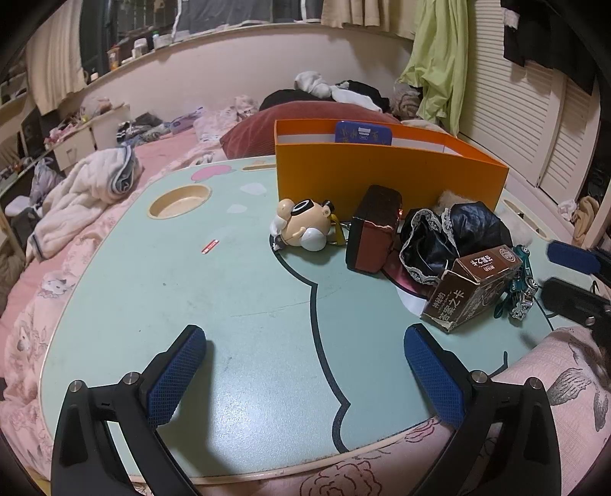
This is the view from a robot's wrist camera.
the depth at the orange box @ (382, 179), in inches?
Roughly 6.4 inches
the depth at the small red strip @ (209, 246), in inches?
Roughly 6.7 inches
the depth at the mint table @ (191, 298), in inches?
Roughly 5.3 inches
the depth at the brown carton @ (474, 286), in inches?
Roughly 3.6 inches
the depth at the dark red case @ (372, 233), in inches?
Roughly 5.1 inches
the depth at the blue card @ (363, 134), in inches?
Roughly 9.0 inches
